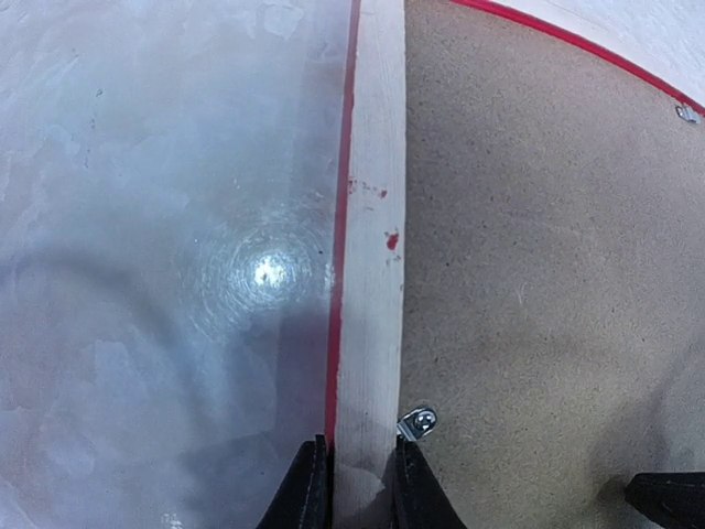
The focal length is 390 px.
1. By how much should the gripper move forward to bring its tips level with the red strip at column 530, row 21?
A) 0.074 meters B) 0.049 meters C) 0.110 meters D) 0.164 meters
C)
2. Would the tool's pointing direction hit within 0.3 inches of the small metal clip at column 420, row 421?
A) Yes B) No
B)
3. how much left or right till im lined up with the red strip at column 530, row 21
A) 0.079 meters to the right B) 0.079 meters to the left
A)
